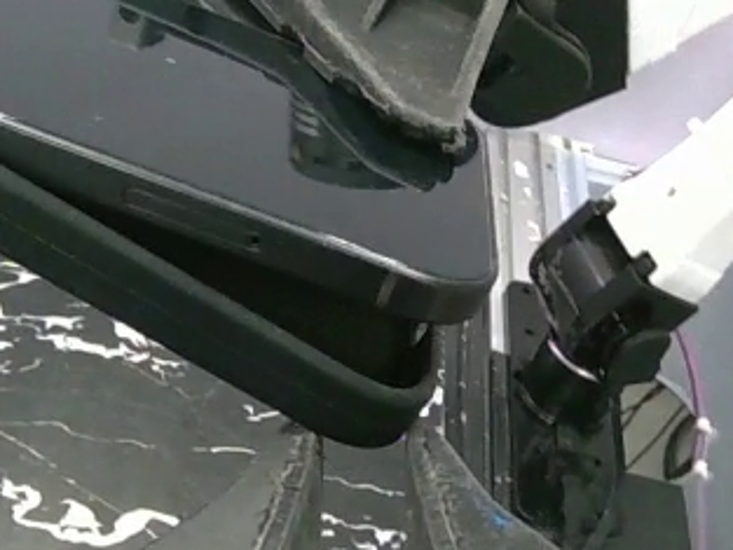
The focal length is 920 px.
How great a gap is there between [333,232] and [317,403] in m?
0.024

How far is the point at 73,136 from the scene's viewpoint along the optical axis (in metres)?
0.121

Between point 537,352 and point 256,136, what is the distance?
473mm

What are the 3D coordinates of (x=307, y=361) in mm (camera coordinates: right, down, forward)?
(-8, 12, 126)

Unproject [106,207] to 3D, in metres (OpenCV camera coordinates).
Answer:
(-0.034, -0.009, 0.121)

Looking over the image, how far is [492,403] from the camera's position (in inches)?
23.60

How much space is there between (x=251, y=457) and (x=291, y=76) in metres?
0.385

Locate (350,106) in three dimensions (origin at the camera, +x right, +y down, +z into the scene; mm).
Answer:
(-3, -29, 164)

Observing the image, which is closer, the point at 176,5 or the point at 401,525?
the point at 176,5

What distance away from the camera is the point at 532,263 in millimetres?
549

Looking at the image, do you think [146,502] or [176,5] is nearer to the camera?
[176,5]

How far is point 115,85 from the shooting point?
0.451 feet

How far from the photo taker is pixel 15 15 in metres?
0.145

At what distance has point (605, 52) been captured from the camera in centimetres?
34.1

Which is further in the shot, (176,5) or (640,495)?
(640,495)

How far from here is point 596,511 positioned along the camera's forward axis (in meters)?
0.551

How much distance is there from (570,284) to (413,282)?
1.356 feet

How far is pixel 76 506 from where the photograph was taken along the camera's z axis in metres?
0.484

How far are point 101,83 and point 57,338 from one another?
45.2cm

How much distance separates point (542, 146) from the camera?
810 millimetres

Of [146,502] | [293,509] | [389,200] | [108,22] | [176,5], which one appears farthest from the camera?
[146,502]

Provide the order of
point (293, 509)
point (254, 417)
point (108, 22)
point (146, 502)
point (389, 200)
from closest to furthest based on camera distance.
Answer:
point (293, 509) < point (389, 200) < point (108, 22) < point (146, 502) < point (254, 417)

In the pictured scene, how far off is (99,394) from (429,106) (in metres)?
0.423
